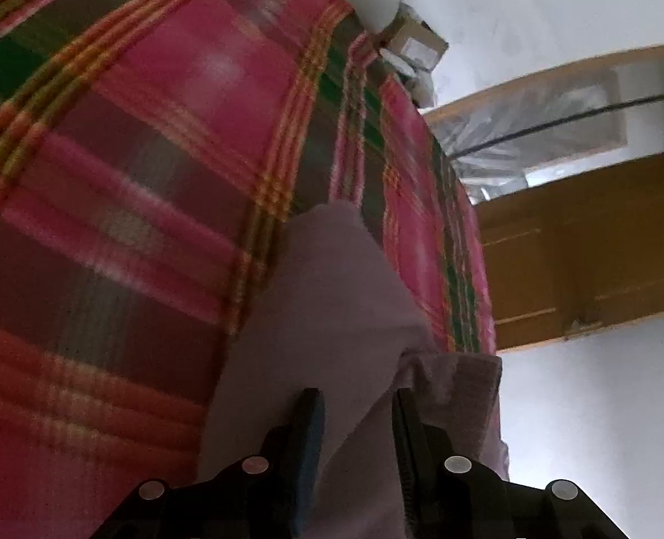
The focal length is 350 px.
Prompt: Range to point column 118, row 163, in inches?
Response: It's roughly 5 inches from the lens.

Prompt: Can you tell how far point column 182, row 322 is from the camera, in inches?
Response: 6 inches, roughly.

Prompt: Find the real distance, not the image one, between point column 182, row 322 and point column 88, row 464. Use inches.
Response: Approximately 3 inches.

Prompt: How far back from the lens is point column 449, row 277, in inches?
Response: Close to 18 inches.

